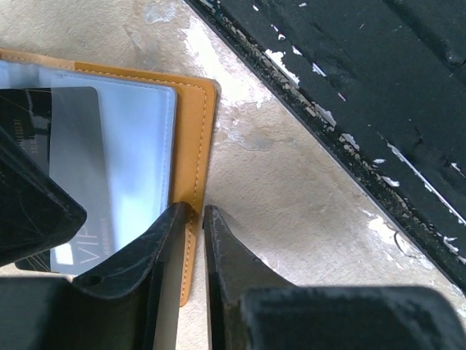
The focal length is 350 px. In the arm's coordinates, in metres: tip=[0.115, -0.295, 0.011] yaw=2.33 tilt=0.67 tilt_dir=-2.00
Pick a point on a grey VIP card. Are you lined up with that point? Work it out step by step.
Grey VIP card: at (78, 160)
Where the gripper would land if lowered vertically: (198, 208)
Gap right in the image ≈ -0.050 m
Gap up in the image ≈ 0.020 m
Image right, in the arm's axes = (cos(yaw), sin(yaw)) = (cos(2.33), sin(2.33)) = (-0.688, 0.725)
Image up, in the arm's axes = (-sin(yaw), cos(yaw)) = (-0.725, -0.688)
Move = gap right × image right + gap up × image up = -0.050 × (-0.688, 0.725) + 0.020 × (-0.725, -0.688) = (0.020, -0.050) m
New position = tip + move = (0.115, -0.295) + (0.020, -0.050) = (0.135, -0.345) m
Distance to move = √(0.020² + (-0.050)²) = 0.054 m
Lined up (within 0.02 m)? 0.054 ≥ 0.02, so no
